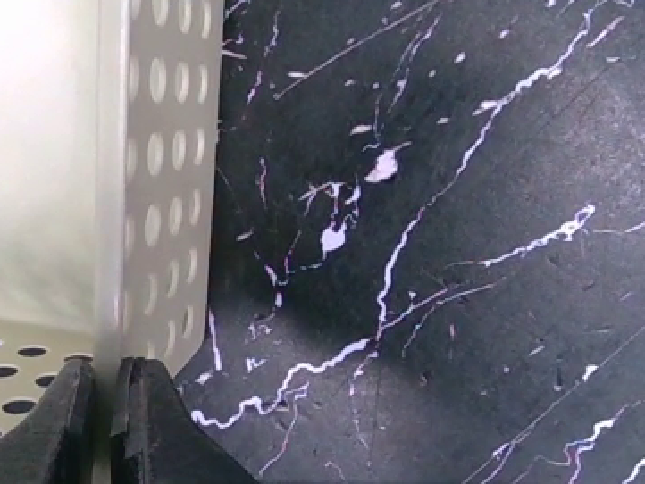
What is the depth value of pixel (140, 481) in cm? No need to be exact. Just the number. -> 8
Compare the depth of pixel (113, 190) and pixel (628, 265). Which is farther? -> pixel (628, 265)
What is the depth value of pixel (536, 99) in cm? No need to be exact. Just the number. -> 20
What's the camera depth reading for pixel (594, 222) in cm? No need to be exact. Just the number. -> 20
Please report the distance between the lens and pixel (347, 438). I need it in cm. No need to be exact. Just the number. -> 22
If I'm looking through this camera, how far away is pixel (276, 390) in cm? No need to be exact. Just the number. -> 22
